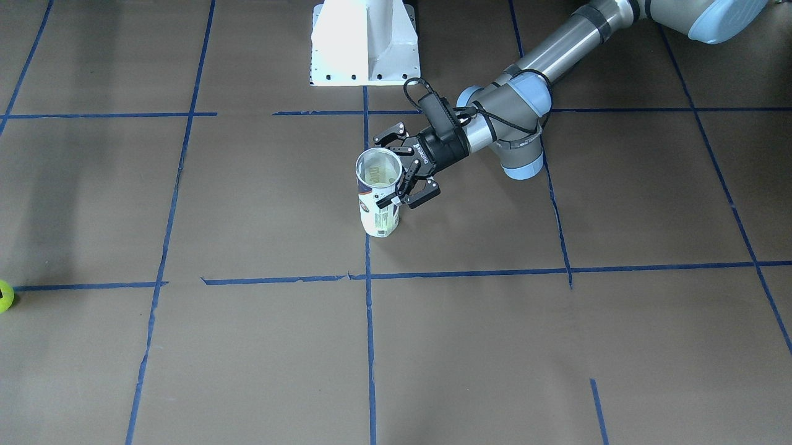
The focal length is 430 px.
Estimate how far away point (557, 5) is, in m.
1.177
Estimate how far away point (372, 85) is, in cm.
102.6
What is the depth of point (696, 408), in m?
0.757
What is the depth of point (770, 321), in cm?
83.3
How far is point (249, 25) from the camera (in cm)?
108.9
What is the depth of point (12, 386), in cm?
72.8
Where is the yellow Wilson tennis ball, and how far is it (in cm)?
(375, 172), 76.5 cm
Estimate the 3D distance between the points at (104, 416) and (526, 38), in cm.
123.1
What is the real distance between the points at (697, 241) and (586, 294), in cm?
27.7
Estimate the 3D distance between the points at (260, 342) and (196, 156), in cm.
43.6
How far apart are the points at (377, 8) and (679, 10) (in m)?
0.567
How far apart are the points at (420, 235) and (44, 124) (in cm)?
86.1
